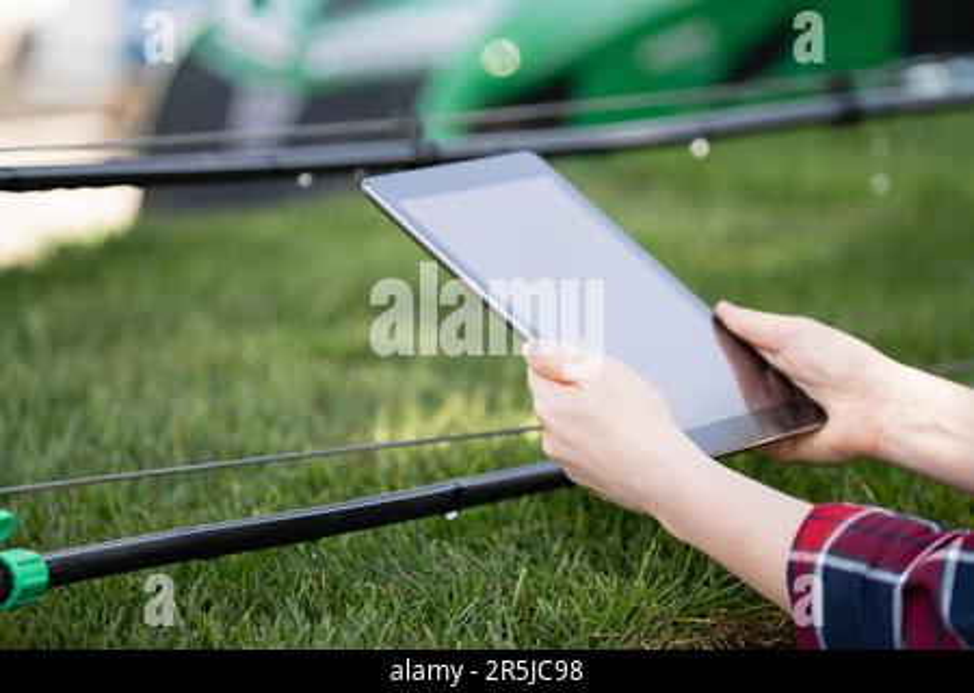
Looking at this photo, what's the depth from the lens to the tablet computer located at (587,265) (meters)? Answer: Estimated at 1.24 m.
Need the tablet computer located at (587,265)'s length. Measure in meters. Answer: Approximately 0.26 m.
